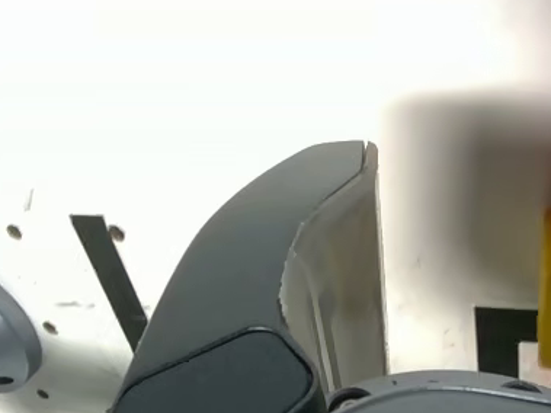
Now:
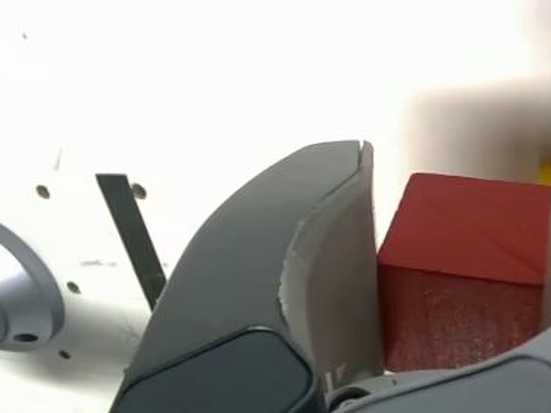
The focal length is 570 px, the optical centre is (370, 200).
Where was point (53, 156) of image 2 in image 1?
[23, 196]
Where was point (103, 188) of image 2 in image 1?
[79, 229]
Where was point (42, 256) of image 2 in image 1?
[16, 297]
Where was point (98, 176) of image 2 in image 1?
[72, 217]
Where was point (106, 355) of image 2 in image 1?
[87, 394]
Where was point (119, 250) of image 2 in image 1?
[98, 292]
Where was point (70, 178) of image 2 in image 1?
[43, 218]
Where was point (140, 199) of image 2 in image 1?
[118, 241]
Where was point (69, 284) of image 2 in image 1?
[45, 324]
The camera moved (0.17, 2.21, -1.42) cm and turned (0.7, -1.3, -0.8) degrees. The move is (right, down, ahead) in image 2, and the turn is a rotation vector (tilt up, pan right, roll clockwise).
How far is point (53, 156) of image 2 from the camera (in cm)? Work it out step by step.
Match in image 1: (23, 196)
Lens distortion: small
With the camera's turn undone = (23, 196) rotated by (-0.7, 1.3, 0.8) degrees = (41, 198)
Disparity in y = 198 − 156 = 42 px
Pixels from centre = 198 − 200 = -2 px
Depth = (focal length × move down − pixels from centre × move ahead) / disparity = (570 × 2.21 − (-2) × (-1.42)) / 42 = (1259.7 − 2.84) / 42 = 1256.86 / 42 = 29.9 cm
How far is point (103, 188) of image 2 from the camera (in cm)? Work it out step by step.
Match in image 1: (79, 229)
Lens distortion: small
With the camera's turn undone = (79, 229) rotated by (-0.7, 1.3, 0.8) degrees = (95, 232)
Disparity in y = 232 − 188 = 44 px
Pixels from centre = 232 − 200 = 32 px
Depth = (focal length × move down − pixels from centre × move ahead) / disparity = (570 × 2.21 − 32 × (-1.42)) / 44 = (1259.7 − (-45.44)) / 44 = 1305.14 / 44 = 29.7 cm
